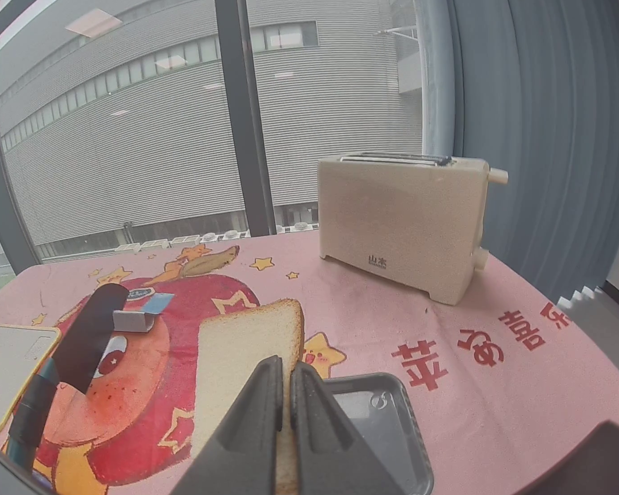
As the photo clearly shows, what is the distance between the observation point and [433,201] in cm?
23.8

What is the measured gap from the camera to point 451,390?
0.556ft

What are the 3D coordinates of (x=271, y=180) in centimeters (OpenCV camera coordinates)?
(-12.5, -22.3, 75.8)

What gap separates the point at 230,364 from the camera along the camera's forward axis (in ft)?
0.300

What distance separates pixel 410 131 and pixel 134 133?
0.973 m

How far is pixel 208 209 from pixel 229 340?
812mm

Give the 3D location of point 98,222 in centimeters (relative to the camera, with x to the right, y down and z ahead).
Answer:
(-92.2, -10.9, 78.6)

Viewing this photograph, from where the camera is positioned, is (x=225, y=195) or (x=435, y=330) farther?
(x=225, y=195)

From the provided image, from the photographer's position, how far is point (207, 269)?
1.270 ft

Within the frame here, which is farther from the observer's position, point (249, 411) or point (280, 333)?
point (280, 333)

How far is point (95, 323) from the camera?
20.5cm

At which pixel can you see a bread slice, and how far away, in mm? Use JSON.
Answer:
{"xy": [249, 347], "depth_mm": 95}

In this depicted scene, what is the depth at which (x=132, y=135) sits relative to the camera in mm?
655

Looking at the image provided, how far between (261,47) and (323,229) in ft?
2.097

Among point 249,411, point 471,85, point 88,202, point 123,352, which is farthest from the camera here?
point 88,202

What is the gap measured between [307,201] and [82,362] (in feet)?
2.420

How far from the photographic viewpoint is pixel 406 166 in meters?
0.242

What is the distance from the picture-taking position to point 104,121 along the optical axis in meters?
0.611
